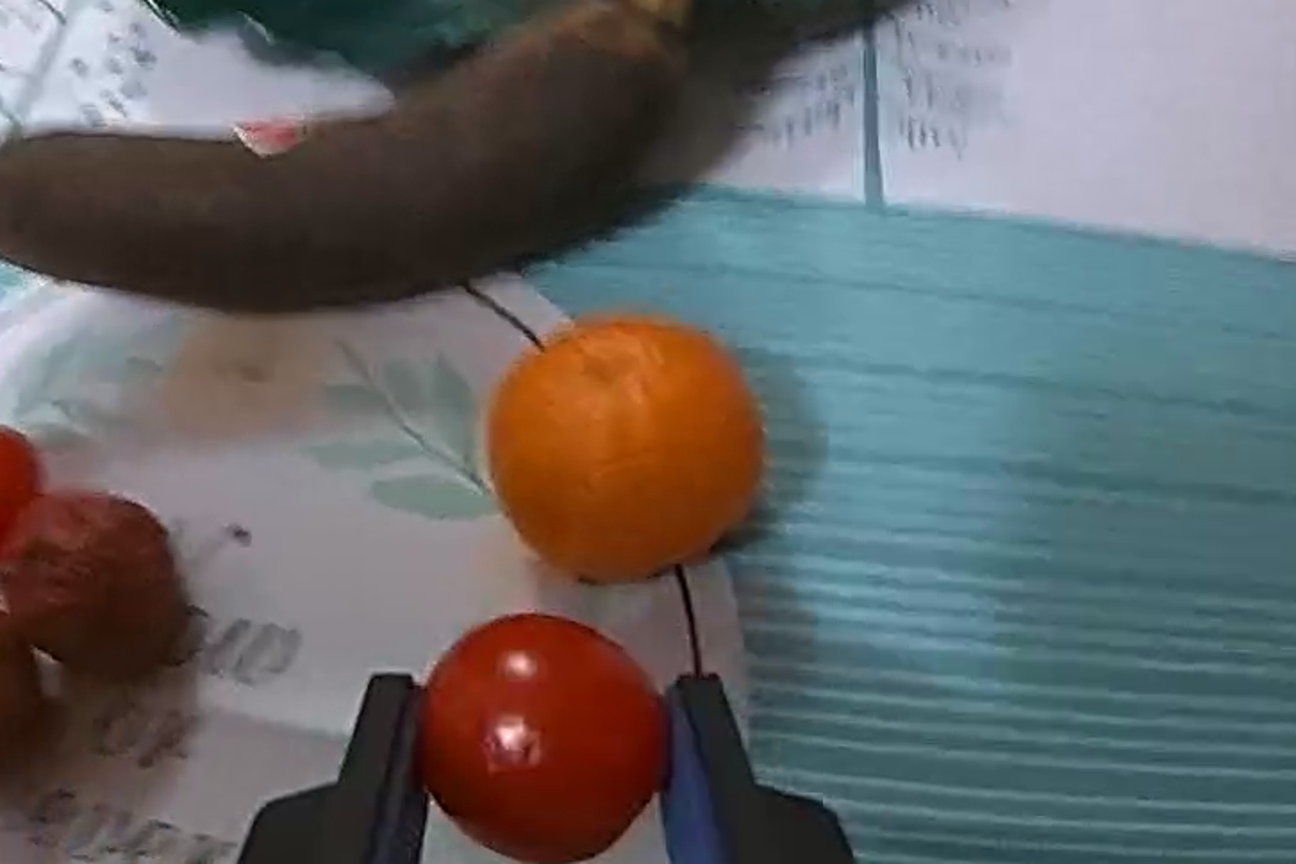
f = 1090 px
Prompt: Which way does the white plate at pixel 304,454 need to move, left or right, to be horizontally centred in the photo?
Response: right

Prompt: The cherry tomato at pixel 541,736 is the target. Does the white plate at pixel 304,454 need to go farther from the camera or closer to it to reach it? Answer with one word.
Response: closer

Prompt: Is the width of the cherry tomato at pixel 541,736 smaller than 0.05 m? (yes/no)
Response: yes

